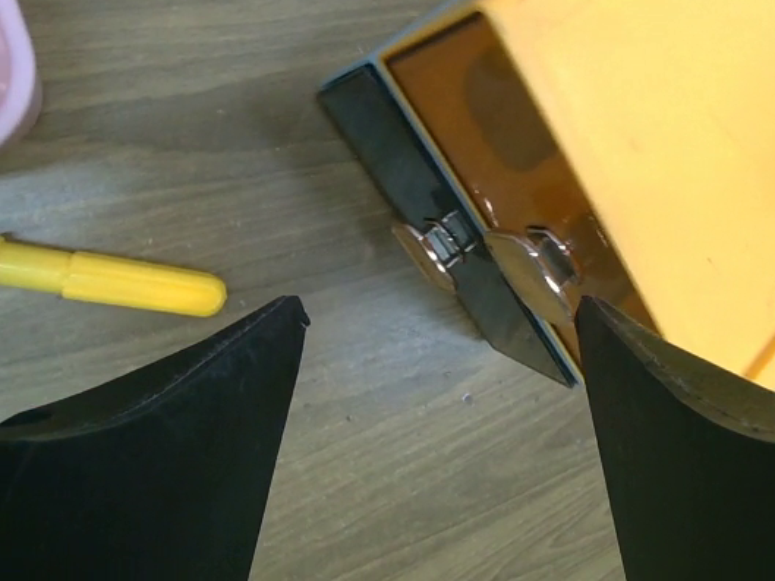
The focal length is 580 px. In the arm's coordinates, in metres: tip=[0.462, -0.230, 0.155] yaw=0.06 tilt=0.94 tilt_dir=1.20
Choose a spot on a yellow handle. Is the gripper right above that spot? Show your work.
Yellow handle: at (87, 277)
Going straight down, the gripper lands at: (307, 265)
Error right in the picture ≈ -0.085 m
Error up in the picture ≈ 0.002 m
Picture right, in the arm's axes = (cos(yaw), sin(yaw)) = (cos(0.06), sin(0.06)) = (0.998, 0.060)
Picture up, in the arm's axes = (-sin(yaw), cos(yaw)) = (-0.060, 0.998)
Move = error right * picture right + error up * picture up = -0.085 * (0.998, 0.060) + 0.002 * (-0.060, 0.998) = (-0.085, -0.003) m
Goal = tip + move = (0.462, -0.230) + (-0.085, -0.003) = (0.377, -0.233) m
Distance to move = sqrt((-0.085)^2 + (-0.003)^2) = 0.085 m
Lined up (within 0.02 m)? 0.085 >= 0.02, so no
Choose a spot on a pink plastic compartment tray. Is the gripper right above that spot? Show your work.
Pink plastic compartment tray: at (9, 32)
Going straight down, the gripper lands at: (307, 265)
Error right in the picture ≈ -0.094 m
Error up in the picture ≈ 0.070 m
Picture right, in the arm's axes = (cos(yaw), sin(yaw)) = (cos(0.06), sin(0.06)) = (0.998, 0.060)
Picture up, in the arm's axes = (-sin(yaw), cos(yaw)) = (-0.060, 0.998)
Move = error right * picture right + error up * picture up = -0.094 * (0.998, 0.060) + 0.070 * (-0.060, 0.998) = (-0.098, 0.064) m
Goal = tip + move = (0.462, -0.230) + (-0.098, 0.064) = (0.364, -0.166) m
Distance to move = sqrt((-0.098)^2 + 0.064^2) = 0.117 m
Lined up (within 0.02 m)? 0.117 >= 0.02, so no
